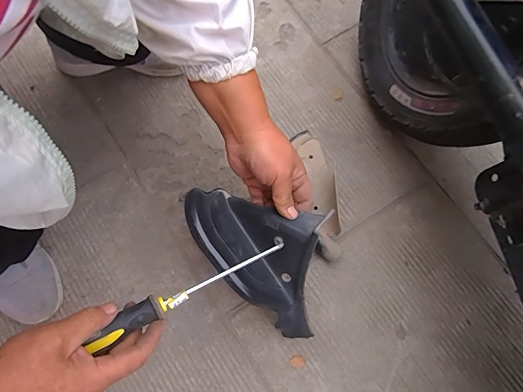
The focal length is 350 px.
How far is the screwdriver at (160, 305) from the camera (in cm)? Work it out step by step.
Edge pixels: (92, 355), (281, 242)
True size across the line of sight ≈ 23.2 cm
Apparent size = √((281 - 92)² + (355 - 242)²) = 220 px
Depth = focal length · true size / apparent size = 350 · 23.2 / 220 = 36.9 cm
